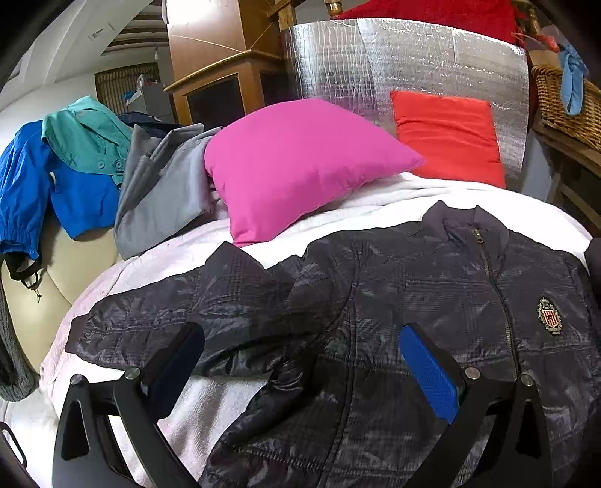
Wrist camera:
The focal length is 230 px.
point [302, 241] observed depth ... 36.1cm
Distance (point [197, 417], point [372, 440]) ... 15.3cm
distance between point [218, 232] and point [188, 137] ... 34.7cm
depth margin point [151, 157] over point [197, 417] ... 31.0cm
